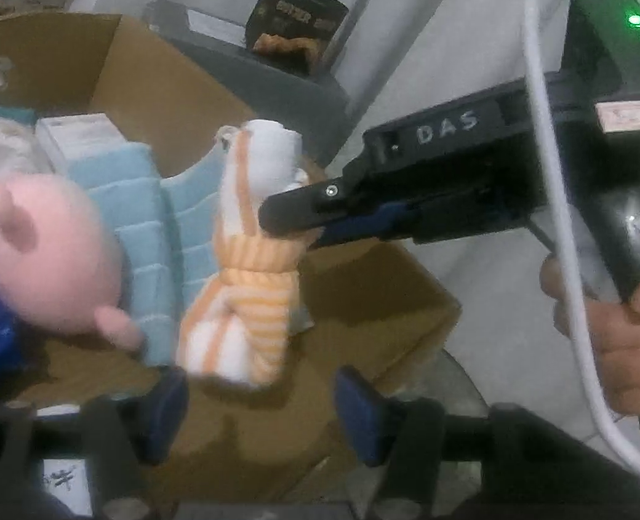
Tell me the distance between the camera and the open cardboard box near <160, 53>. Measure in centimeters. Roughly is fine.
Roughly 32 centimeters.
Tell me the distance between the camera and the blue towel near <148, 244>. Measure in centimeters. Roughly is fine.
Roughly 25 centimeters.
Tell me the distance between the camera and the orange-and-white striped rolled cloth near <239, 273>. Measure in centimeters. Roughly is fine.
Roughly 21 centimeters.
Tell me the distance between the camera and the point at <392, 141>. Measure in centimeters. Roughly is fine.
Roughly 15 centimeters.
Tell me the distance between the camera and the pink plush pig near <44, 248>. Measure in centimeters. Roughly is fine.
Roughly 18 centimeters.
